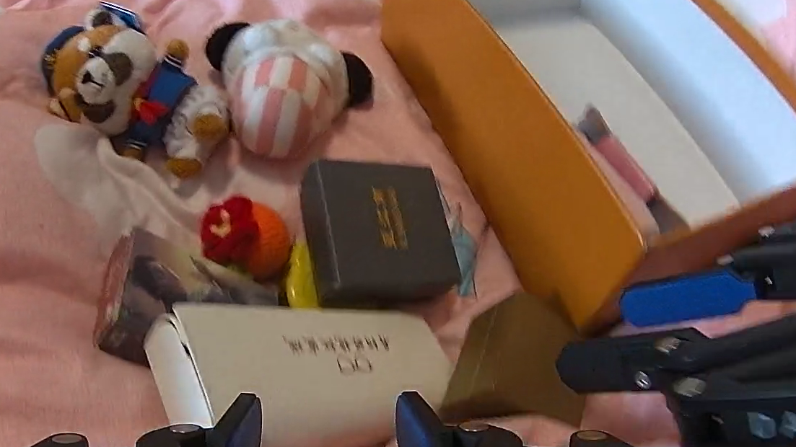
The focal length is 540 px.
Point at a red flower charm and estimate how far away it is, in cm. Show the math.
Location: (229, 233)
Opposite edges: (224, 202), (235, 263)
Apparent span = sqrt((235 - 224)^2 + (263 - 202)^2) = 62 px
Physical span: about 3.2 cm
Distance = focal length * physical span / apparent span = 540 * 3.2 / 62 = 27.9 cm
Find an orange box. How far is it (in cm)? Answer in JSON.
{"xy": [521, 21], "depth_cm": 43.4}
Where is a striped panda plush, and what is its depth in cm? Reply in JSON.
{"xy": [289, 83], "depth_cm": 28.1}
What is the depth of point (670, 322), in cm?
18.0
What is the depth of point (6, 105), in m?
0.25
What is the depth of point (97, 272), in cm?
23.1
